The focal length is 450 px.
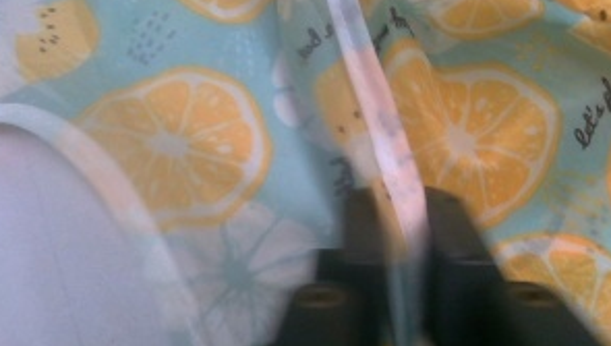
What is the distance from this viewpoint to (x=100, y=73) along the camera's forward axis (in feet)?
0.44

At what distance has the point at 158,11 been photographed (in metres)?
0.14

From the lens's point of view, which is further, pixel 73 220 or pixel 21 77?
pixel 21 77

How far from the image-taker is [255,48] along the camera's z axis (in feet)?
0.43

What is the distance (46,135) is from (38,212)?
19 millimetres

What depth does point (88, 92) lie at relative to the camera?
13.0 cm

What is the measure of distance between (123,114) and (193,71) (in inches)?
0.85

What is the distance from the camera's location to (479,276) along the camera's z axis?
2.81 inches

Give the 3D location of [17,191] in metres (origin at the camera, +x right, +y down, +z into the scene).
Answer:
(-0.065, 0.004, 0.110)

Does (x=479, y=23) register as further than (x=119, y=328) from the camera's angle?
Yes

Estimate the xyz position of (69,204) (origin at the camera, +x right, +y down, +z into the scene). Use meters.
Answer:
(-0.053, 0.007, 0.108)

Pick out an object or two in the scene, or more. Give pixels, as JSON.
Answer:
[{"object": "bag", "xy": [375, 139]}]

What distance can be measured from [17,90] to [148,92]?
0.03 meters

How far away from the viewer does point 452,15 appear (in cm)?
12.3

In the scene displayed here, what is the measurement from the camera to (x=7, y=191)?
0.360ft

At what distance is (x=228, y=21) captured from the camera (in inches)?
5.30
